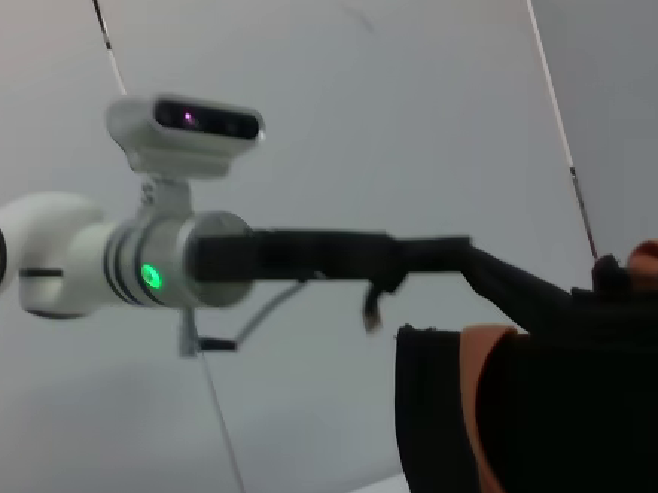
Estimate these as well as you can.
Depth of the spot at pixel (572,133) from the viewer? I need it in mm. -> 901 mm.
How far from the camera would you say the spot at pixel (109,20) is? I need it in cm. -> 80.3 cm.
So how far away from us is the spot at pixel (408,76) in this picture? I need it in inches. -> 34.3 in.
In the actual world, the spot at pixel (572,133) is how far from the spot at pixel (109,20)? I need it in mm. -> 451 mm.
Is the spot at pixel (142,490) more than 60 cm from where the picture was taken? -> Yes.
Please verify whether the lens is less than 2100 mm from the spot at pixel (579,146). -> Yes.
